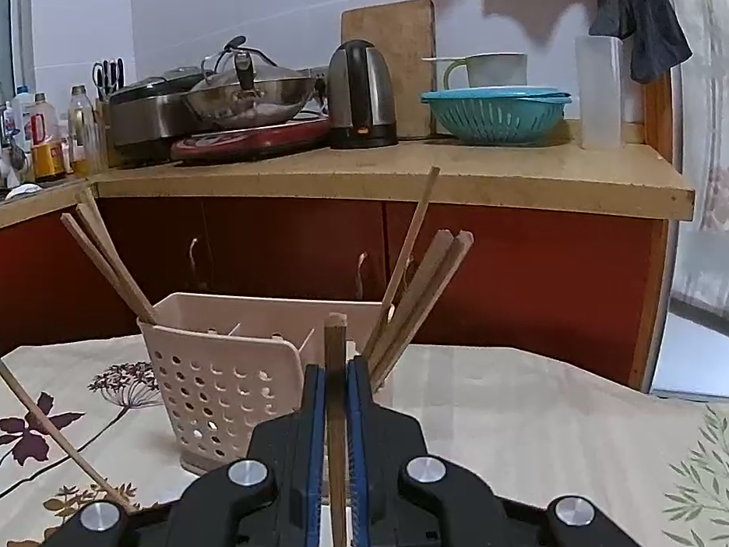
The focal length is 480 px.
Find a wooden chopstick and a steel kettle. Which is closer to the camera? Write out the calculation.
Wooden chopstick: at (465, 238), depth ≈ 21.1 cm
Steel kettle: at (360, 91), depth ≈ 91.9 cm
Comparison: 21.1 < 91.9
Answer: wooden chopstick
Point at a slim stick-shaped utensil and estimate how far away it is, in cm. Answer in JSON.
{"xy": [335, 326], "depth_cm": 11.3}
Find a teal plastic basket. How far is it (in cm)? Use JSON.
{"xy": [486, 115], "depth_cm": 82.1}
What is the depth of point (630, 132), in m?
0.880
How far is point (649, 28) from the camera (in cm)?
71.8
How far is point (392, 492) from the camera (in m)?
0.072
